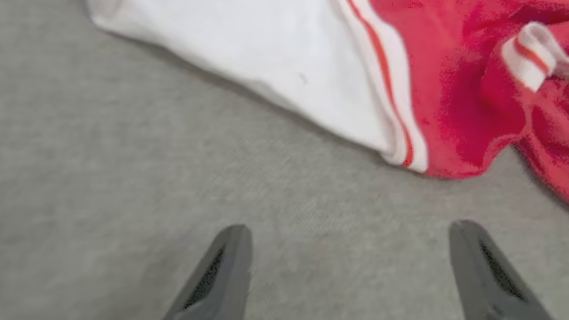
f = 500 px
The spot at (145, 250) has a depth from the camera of 144 mm.
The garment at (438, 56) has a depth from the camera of 209 mm.
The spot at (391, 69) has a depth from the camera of 194 mm.
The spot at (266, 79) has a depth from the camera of 183 mm.
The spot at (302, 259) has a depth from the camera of 155 mm.
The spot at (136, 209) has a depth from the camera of 150 mm.
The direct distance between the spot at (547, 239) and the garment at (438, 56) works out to 90 mm.
